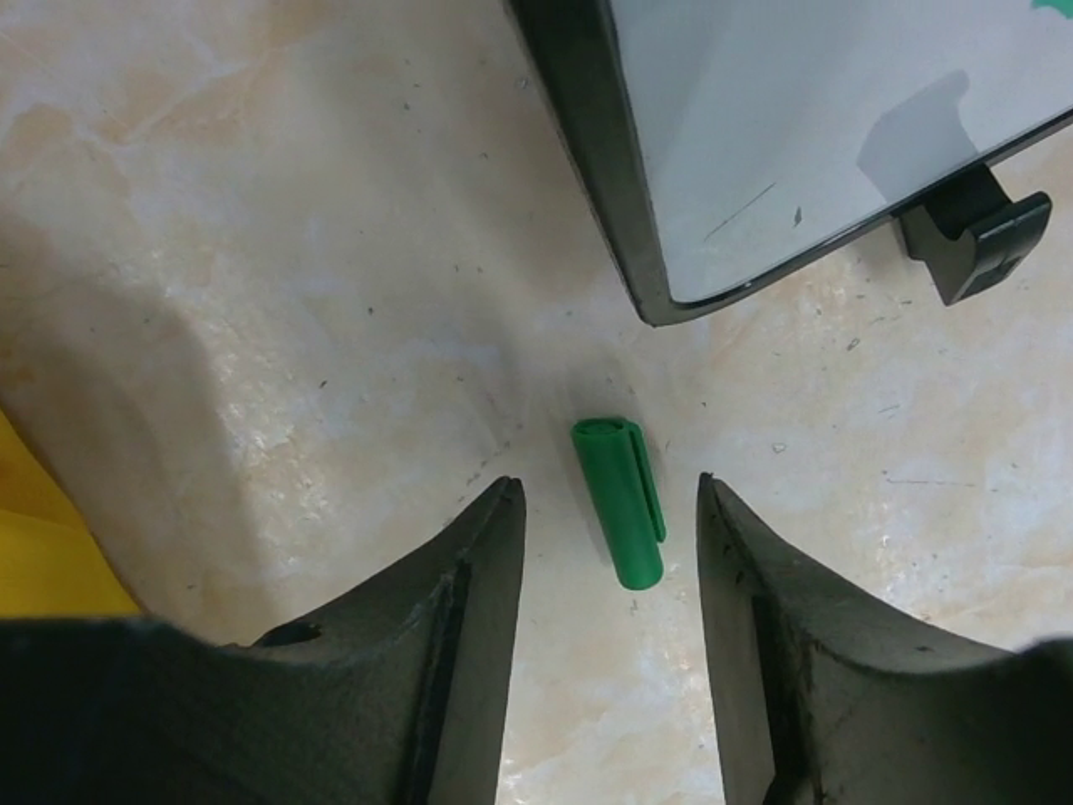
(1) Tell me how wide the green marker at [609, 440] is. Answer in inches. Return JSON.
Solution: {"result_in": 0.6}
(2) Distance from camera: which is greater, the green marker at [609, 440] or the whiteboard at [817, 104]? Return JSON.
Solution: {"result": "green marker"}
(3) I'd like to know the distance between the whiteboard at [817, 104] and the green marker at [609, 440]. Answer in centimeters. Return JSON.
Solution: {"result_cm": 9.0}
